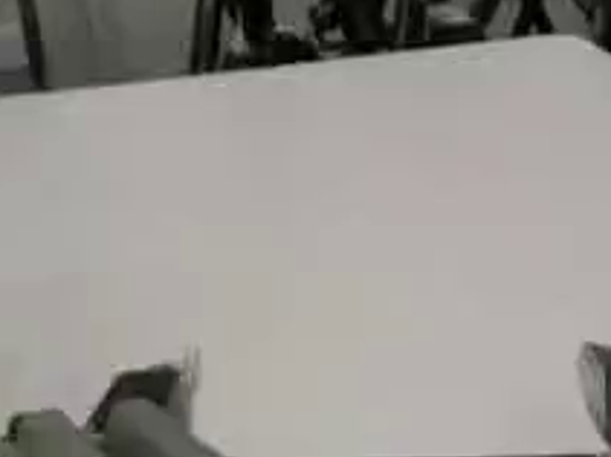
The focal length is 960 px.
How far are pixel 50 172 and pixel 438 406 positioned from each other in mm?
319

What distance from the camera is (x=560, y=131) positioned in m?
0.574

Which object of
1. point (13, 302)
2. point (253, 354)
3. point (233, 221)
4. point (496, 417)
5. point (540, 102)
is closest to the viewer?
point (496, 417)

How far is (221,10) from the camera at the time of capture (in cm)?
122.7

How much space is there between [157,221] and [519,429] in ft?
0.799

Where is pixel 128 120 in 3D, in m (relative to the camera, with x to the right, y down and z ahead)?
(-0.118, -0.074, 0.653)

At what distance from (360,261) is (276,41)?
2.571 ft

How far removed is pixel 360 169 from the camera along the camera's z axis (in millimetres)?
547

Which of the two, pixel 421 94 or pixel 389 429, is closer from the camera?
pixel 389 429

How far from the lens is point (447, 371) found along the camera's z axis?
0.366 meters

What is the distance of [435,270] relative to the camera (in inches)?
17.17

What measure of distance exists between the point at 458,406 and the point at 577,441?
44 millimetres

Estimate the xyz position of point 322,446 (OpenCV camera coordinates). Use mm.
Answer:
(7, 75, 335)

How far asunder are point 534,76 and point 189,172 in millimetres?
263

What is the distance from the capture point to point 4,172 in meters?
0.584

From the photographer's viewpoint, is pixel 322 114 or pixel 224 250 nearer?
pixel 224 250

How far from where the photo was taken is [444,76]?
0.682 m

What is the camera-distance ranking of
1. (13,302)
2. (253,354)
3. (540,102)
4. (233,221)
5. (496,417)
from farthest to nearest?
(540,102), (233,221), (13,302), (253,354), (496,417)

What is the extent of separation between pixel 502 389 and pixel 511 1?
1191 mm

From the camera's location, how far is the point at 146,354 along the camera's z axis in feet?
1.299

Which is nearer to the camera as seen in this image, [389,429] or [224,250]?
[389,429]

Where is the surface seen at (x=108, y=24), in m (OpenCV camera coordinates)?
(-0.333, -0.349, 1.647)

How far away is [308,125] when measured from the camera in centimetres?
61.7
